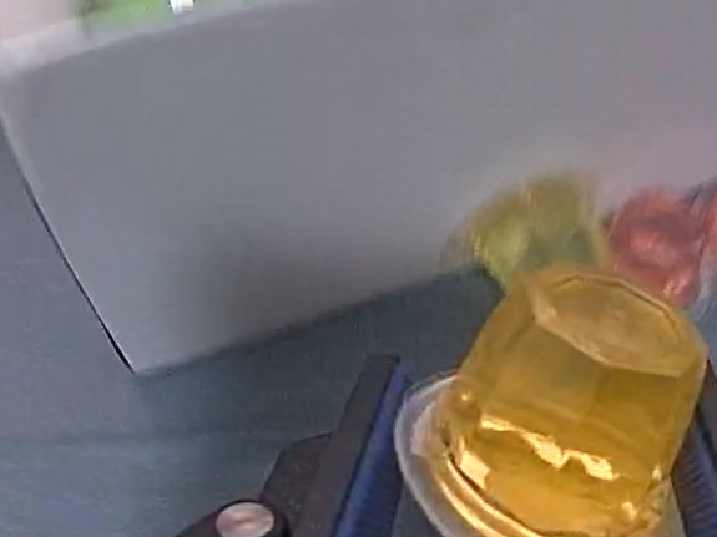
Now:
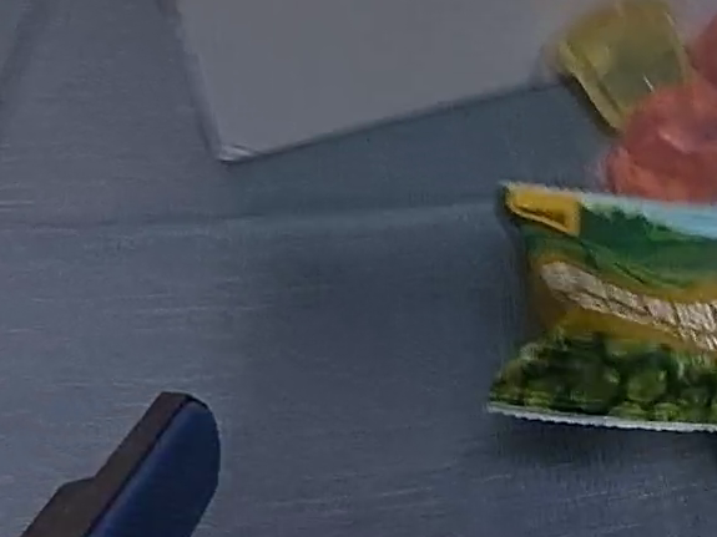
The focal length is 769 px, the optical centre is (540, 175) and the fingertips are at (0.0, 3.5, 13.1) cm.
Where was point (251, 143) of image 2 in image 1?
[159, 358]
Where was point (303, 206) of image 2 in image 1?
[216, 425]
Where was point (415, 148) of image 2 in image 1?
[325, 355]
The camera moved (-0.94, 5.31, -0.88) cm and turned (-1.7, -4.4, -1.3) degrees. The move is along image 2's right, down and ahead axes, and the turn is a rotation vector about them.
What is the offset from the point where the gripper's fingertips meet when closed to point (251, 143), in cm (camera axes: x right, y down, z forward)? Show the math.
In image 1: (159, 358)
Lens distortion: too large to triangulate
Depth by eye ≈ 21.5 cm
Right of the camera ≈ -8.5 cm
Down from the camera ≈ -0.9 cm
From the fingertips = (right, down, depth) - fingertips = (-8.5, -0.9, 21.5) - (0.0, 3.5, 13.1) = (-8.5, -4.4, 8.4) cm
Between the fingers? no
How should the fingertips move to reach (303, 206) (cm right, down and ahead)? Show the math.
In image 1: (216, 425)
Lens distortion: too large to triangulate
Depth by eye ≈ 21.1 cm
Right of the camera ≈ -6.7 cm
Down from the camera ≈ 0.9 cm
From the fingertips = (right, down, depth) - fingertips = (-6.7, 0.9, 21.1) - (0.0, 3.5, 13.1) = (-6.7, -2.6, 8.0) cm
Between the fingers? no
